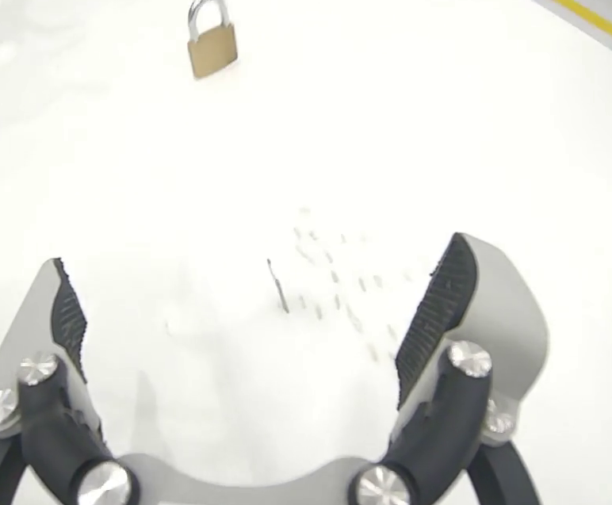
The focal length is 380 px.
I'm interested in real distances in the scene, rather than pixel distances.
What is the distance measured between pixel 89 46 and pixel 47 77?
0.06 metres

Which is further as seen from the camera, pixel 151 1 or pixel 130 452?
pixel 151 1

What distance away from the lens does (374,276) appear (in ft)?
0.74

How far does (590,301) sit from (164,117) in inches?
11.70

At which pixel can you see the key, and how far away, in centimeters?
[279, 286], 21.9 centimeters

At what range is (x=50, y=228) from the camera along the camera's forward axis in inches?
9.17

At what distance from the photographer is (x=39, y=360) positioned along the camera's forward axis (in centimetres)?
7.4

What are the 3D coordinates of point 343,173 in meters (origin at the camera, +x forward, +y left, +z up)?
(0.261, -0.026, 0.053)

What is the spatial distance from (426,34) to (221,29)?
176 mm

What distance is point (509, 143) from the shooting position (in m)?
0.28

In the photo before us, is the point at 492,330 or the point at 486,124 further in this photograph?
the point at 486,124

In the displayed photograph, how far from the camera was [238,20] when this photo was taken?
350 mm

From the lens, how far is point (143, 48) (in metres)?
0.33

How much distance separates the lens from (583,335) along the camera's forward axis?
21.7 cm

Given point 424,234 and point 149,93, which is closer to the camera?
point 424,234

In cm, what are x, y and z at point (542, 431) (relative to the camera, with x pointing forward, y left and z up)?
(19.3, -10.8, -8.1)

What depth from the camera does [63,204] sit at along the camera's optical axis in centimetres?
24.2

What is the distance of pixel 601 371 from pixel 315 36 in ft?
1.02
